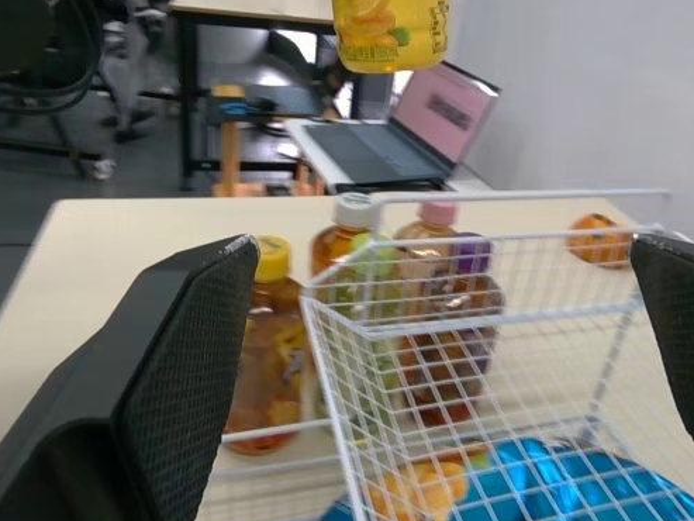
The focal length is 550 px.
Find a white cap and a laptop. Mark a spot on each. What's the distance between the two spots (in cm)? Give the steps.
White cap: at (354, 211), depth ≈ 40.7 cm
Laptop: at (428, 145), depth ≈ 124.4 cm
Offset in the image plane ≈ 16.2 cm
Depth offset = 124.4 - 40.7 = 83.7 cm
Straight-line distance = sqrt(offset in the image plane^2 + depth offset^2) = sqrt(16.2^2 + 83.7^2) = 85.3 cm
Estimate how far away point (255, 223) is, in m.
0.671
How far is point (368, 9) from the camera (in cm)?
25.0
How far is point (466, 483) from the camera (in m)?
0.266
